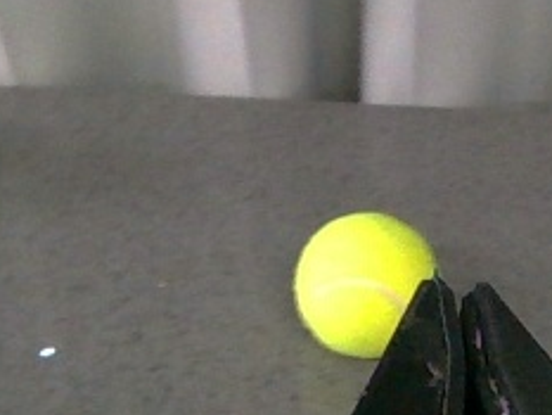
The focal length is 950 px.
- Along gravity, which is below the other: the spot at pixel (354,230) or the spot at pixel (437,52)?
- the spot at pixel (437,52)
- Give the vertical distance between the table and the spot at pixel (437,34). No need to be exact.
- about 60 mm
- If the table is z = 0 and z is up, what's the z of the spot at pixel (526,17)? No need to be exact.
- about 61 mm
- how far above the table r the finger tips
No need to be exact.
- about 276 mm
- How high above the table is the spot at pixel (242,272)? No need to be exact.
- about 0 mm
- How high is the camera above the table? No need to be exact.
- about 348 mm
